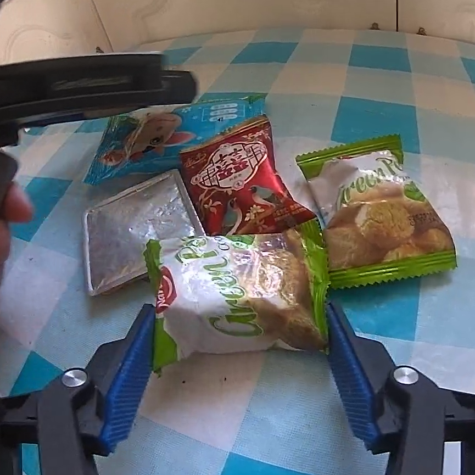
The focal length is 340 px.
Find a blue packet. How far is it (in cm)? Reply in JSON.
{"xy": [143, 140], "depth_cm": 21.0}
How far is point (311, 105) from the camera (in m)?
0.23
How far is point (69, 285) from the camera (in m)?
0.16
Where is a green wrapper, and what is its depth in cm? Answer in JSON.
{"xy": [384, 232], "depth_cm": 13.0}
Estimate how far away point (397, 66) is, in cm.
24.8
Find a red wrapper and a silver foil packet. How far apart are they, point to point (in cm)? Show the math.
Red wrapper: pixel (238, 193), depth ≈ 15.7 cm
Silver foil packet: pixel (155, 207), depth ≈ 17.0 cm
Offset across the image ≈ 4.3 cm
Depth offset = 17.0 - 15.7 = 1.3 cm
Distance = sqrt(offset across the image^2 + depth offset^2) = sqrt(4.3^2 + 1.3^2) = 4.5 cm
